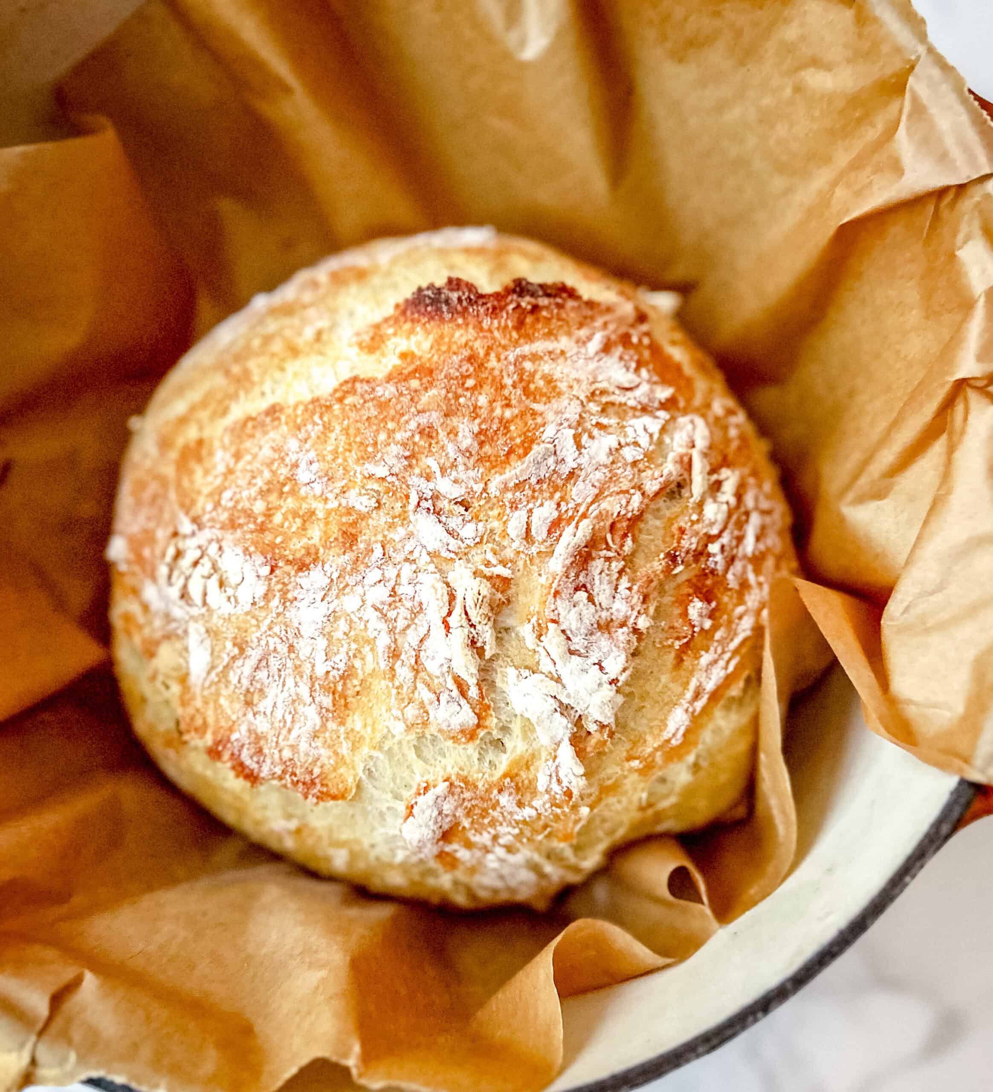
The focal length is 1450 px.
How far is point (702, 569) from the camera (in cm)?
40.5
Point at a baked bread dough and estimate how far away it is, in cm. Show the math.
Pixel: (447, 572)
Edges: (125, 480), (757, 660)
Size in the image = √((757 - 125)² + (660 - 480)²) = 657 px
Actual size ≈ 18.5 cm
Distance from the camera = focal length · actual size / size in the image = 1450 · 18.5 / 657 = 40.8 cm
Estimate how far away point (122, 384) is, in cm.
45.8
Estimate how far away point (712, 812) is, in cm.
42.1
